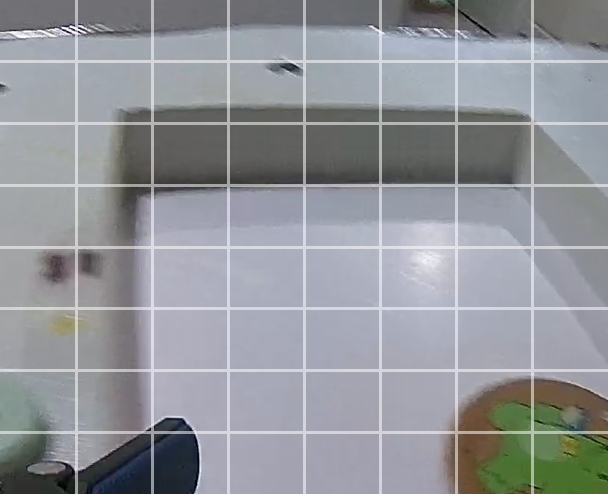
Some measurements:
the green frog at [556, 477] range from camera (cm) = 26
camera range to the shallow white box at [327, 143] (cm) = 43
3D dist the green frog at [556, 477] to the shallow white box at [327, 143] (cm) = 25
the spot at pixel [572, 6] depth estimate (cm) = 241
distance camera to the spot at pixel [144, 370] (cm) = 30
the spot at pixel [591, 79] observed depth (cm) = 67
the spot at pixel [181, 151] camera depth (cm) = 41
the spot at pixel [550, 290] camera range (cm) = 37
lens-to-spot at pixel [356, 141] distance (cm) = 43
